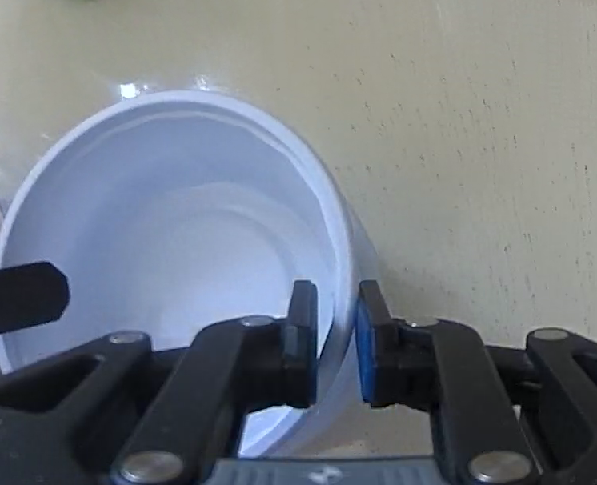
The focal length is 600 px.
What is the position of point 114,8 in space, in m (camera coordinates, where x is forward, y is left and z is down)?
(0.326, 0.113, -0.138)

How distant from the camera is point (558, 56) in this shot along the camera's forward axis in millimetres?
240

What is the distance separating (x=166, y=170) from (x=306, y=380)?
10.3 centimetres

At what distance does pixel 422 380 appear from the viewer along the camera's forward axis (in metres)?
0.097

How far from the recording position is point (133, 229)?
0.189m

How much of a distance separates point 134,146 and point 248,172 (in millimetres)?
36

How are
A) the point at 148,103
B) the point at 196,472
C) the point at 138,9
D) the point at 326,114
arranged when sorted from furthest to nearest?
1. the point at 138,9
2. the point at 326,114
3. the point at 148,103
4. the point at 196,472

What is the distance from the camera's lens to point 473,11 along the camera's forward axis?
258mm

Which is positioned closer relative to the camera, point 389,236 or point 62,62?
point 389,236

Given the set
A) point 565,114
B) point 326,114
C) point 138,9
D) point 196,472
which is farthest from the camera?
point 138,9

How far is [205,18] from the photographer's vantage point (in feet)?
0.993

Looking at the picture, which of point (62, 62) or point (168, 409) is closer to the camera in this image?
point (168, 409)

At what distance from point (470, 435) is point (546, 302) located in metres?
0.170

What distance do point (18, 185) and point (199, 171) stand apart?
18.3cm

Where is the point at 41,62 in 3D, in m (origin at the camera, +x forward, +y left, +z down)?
(0.332, 0.162, -0.106)

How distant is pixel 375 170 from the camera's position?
252 millimetres

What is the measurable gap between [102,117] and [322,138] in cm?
12.1

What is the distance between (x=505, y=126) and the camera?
24.0cm

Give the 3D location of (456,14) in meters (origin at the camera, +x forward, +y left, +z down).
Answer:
(0.260, -0.075, -0.107)

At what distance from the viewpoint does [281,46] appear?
28.3cm

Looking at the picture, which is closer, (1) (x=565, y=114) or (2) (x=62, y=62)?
(1) (x=565, y=114)

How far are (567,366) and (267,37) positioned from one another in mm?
247

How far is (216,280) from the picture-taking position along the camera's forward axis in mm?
190
